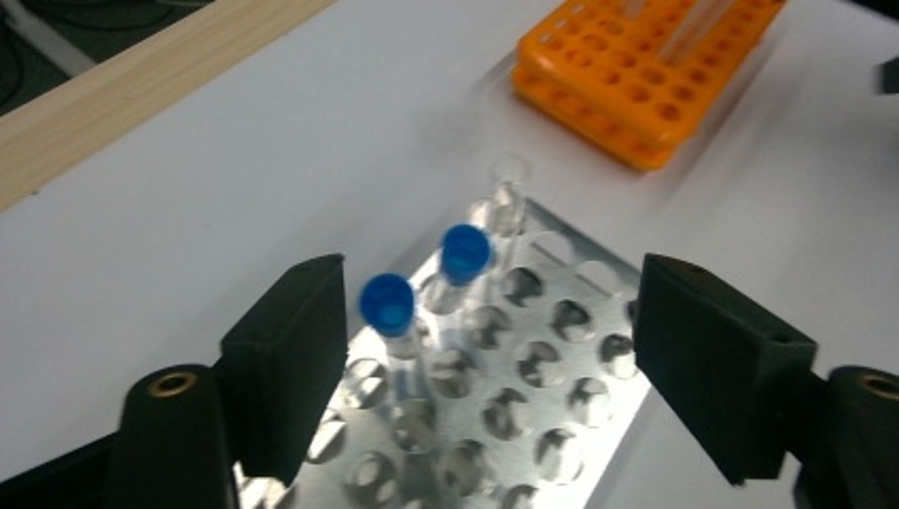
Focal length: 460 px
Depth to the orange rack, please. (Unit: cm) 29.8 cm.
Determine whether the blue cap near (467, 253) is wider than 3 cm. No.
